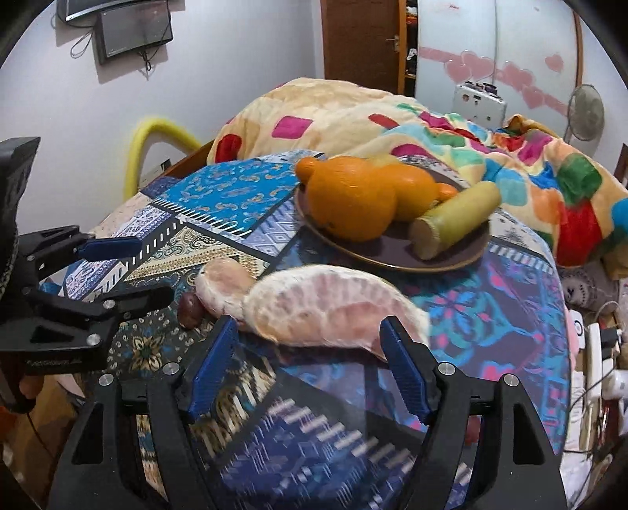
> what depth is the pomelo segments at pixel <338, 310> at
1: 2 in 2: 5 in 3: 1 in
2
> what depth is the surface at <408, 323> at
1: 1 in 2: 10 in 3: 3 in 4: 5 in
4
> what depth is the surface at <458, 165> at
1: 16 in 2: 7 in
1
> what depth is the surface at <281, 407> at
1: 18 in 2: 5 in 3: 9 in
2
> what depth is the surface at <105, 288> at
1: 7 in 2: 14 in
1
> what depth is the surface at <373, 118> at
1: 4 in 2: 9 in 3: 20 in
3
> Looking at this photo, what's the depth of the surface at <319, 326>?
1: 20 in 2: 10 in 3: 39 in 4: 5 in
4
